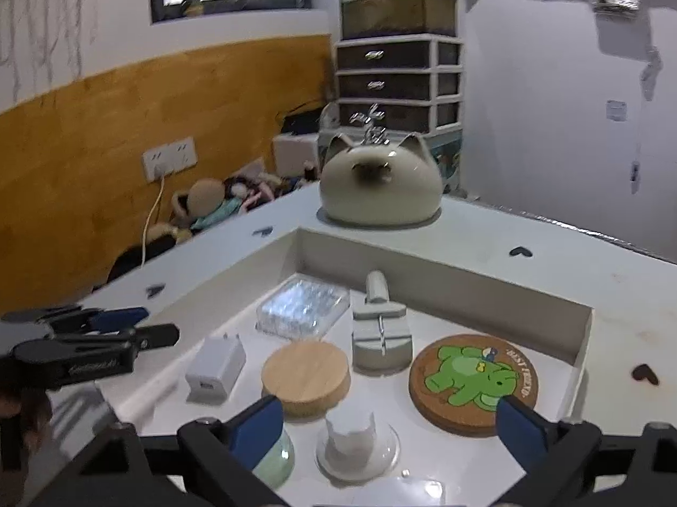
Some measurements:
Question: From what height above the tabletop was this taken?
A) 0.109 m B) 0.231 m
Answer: B) 0.231 m

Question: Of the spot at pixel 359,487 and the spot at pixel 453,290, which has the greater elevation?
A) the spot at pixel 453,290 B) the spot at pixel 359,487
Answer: A) the spot at pixel 453,290

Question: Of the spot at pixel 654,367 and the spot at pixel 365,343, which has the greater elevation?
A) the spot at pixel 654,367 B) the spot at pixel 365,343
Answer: B) the spot at pixel 365,343

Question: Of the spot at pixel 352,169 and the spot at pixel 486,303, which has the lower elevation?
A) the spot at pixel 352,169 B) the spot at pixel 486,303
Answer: B) the spot at pixel 486,303

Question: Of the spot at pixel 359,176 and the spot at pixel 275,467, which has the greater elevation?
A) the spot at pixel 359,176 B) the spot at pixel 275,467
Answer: A) the spot at pixel 359,176

